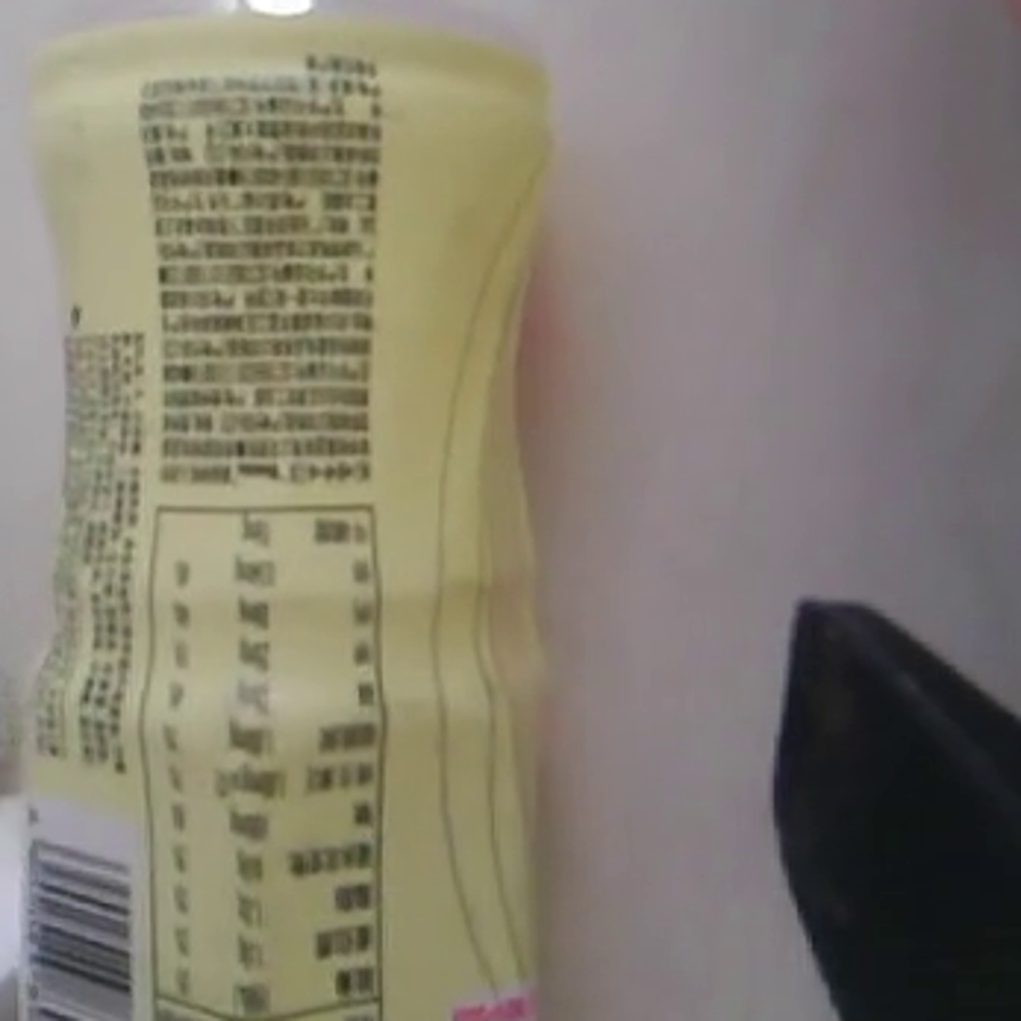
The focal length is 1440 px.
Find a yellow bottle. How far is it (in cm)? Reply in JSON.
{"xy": [307, 504], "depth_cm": 15.4}
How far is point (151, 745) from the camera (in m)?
0.152
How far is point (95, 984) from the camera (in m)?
0.157
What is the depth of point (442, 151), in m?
0.161
